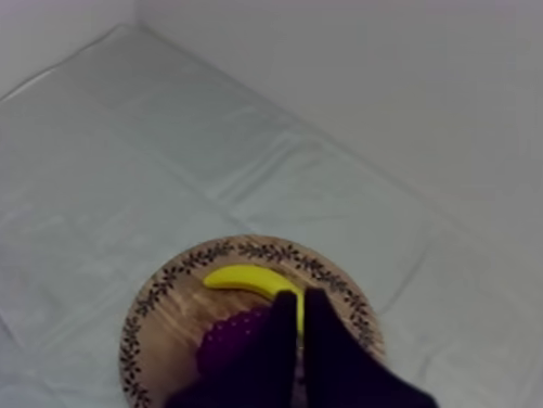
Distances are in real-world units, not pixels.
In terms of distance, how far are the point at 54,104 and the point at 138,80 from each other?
16.3cm

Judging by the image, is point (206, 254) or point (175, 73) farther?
point (175, 73)

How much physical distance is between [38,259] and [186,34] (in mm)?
485

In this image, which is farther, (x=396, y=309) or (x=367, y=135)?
(x=367, y=135)

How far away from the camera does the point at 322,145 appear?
62.8 cm

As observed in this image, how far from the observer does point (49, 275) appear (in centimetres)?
50.2

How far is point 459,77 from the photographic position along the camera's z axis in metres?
0.442

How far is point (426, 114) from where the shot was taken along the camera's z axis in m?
0.502

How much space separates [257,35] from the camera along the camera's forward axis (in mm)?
622

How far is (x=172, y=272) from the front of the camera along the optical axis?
503mm

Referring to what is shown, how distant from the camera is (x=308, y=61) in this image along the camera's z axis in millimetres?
586

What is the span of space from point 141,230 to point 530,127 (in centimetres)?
50.1

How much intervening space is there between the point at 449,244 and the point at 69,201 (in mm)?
543

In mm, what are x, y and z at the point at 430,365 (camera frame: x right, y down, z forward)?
(187, 194, 452)

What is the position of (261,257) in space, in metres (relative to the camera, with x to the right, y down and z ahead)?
(-0.012, 0.066, 0.517)

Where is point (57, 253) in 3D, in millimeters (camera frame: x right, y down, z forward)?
(-293, 66, 520)

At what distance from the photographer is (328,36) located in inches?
21.18

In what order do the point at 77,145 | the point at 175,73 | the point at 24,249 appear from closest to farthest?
the point at 24,249
the point at 77,145
the point at 175,73

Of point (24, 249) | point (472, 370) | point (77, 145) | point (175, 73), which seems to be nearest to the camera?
point (472, 370)

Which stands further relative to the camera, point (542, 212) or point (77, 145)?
point (77, 145)

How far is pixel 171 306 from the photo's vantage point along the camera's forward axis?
0.481m

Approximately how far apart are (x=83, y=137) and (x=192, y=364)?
40.7 centimetres

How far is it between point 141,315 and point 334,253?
253 millimetres
